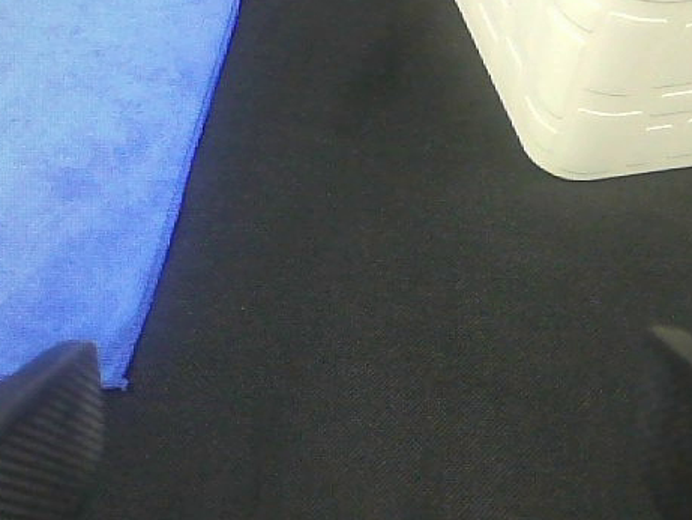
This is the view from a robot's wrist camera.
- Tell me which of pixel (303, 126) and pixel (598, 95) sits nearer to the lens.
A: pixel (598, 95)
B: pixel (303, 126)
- A
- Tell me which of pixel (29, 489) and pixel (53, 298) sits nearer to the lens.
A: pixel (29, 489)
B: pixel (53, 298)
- A
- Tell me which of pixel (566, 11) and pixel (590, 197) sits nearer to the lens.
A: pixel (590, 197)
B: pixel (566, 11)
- B
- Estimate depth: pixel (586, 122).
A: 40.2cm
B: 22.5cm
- A
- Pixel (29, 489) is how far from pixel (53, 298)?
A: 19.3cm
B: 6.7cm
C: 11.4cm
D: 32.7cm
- D
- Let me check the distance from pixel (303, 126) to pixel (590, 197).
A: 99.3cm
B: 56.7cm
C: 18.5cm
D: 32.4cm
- C
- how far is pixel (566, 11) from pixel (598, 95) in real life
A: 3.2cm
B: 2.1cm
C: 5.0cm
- C
